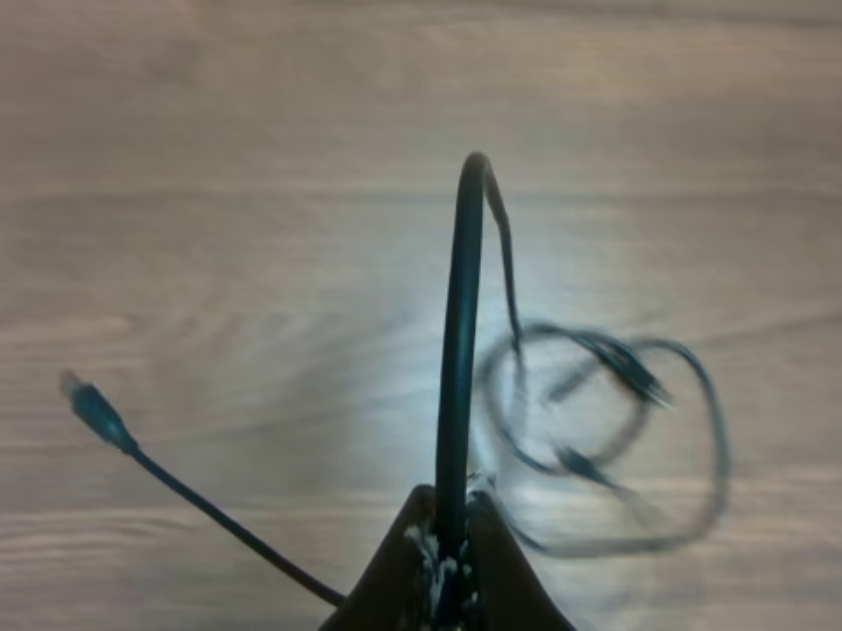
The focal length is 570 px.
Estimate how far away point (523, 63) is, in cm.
45.0
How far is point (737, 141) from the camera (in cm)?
46.1
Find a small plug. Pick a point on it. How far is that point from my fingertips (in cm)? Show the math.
Where the fingertips would meet: pixel (453, 518), depth: about 9.5 cm
Small plug: pixel (93, 409), depth: about 36.2 cm
Forward = object depth - fingertip depth = 36.2 - 9.5 = 26.7 cm
Right of the fingertips: about -23.3 cm
Down from the fingertips: about 2.6 cm
Straight-line distance = sqrt(forward^2 + right^2 + down^2) = sqrt(26.7^2 + (-23.3)^2 + 2.6^2) = 35.5 cm
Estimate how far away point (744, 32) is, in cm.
48.2
